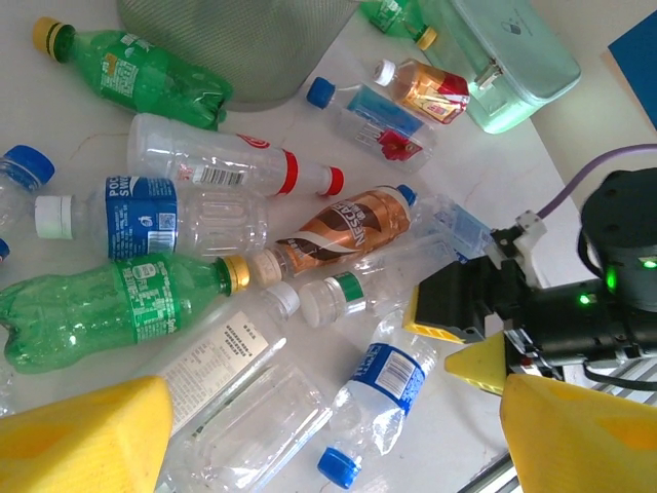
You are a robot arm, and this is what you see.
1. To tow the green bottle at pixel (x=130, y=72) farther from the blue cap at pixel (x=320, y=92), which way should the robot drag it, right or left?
Left
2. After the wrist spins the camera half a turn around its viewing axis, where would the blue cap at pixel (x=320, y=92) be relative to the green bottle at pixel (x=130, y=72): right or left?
Left
